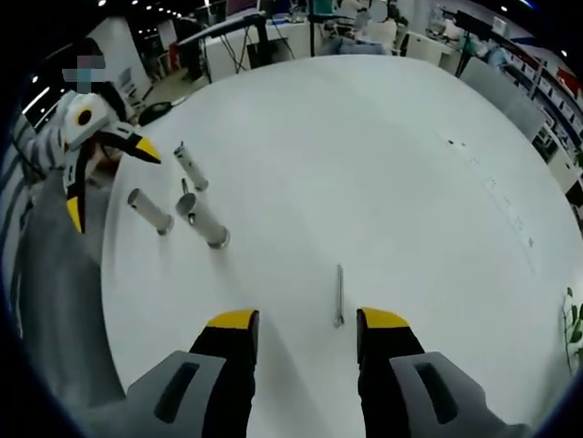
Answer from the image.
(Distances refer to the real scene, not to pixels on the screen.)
The segment joining pixel (239, 159) and pixel (182, 209) has a length of 13.3cm.
Pixel (361, 194) and pixel (182, 209) differ in depth, and the closer of them is pixel (182, 209).
In this image, the depth of pixel (382, 264) is roughly 16.3cm.
